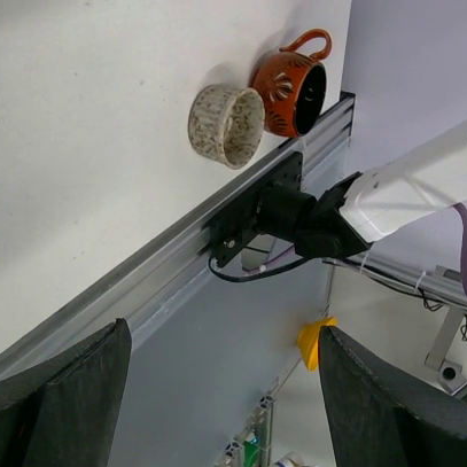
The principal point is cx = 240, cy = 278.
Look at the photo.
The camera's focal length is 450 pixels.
Operator: Suppose the fingertips of the gripper sit at the origin. Along the camera axes, x right, y down, z forward, where is the mug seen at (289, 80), in mm?
Robot: (53, -207, 279)
Operator: Find the displacement vector from the gripper fingertips to the cup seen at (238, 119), in mm, with components along the camera axes, x right, y down, z forward.
Robot: (3, -173, 291)
